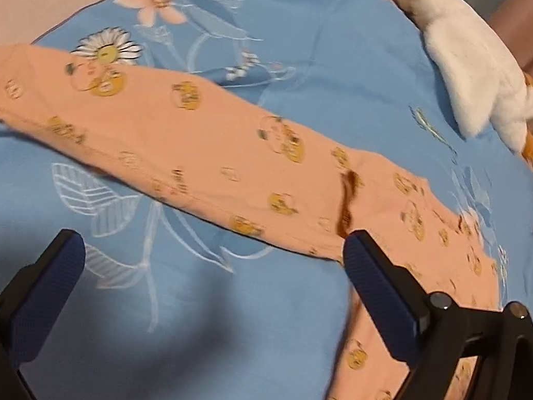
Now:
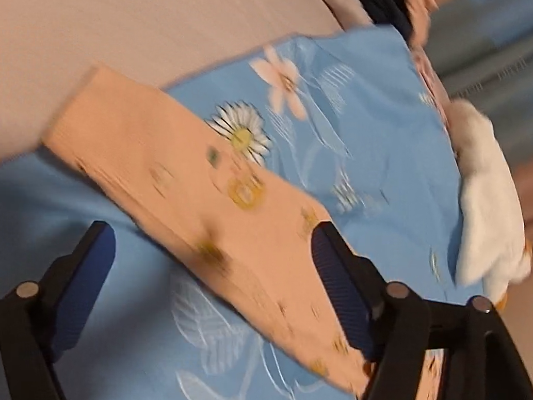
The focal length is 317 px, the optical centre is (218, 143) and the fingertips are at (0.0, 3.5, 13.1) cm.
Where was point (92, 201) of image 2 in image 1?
out of view
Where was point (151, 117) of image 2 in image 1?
[12, 61]
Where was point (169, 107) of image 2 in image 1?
[29, 51]
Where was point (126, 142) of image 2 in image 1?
out of view
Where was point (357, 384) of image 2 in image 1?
[321, 246]
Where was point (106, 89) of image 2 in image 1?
out of view
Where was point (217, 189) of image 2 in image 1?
[76, 88]
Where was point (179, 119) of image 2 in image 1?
[38, 55]
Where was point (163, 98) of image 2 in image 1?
[24, 47]
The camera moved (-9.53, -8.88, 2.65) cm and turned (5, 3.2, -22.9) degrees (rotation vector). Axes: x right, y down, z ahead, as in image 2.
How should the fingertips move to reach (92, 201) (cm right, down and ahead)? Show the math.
In image 1: out of view, so can't triangulate
Depth: about 14.0 cm
Right of the camera: about -6.0 cm
Down from the camera: about 2.7 cm
Offset = (right, down, depth) - fingertips = (-6.0, 2.7, 14.0) - (0.0, 3.5, 13.1) = (-6.0, -0.8, 0.9) cm
Would the fingertips close on that exact spot? no
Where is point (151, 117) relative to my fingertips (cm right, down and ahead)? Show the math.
In image 1: (12, 61)
Lens distortion: too large to triangulate
Depth: about 16.9 cm
Right of the camera = (x - centre x) * depth / focal length = (151 - 218) * 16.9 / 317 = -3.6 cm
Down from the camera = (y - centre y) * depth / focal length = (117 - 143) * 16.9 / 317 = -1.4 cm
Offset = (right, down, depth) - fingertips = (-3.6, -1.4, 16.9) - (0.0, 3.5, 13.1) = (-3.6, -4.9, 3.8) cm
Would the fingertips close on that exact spot? no
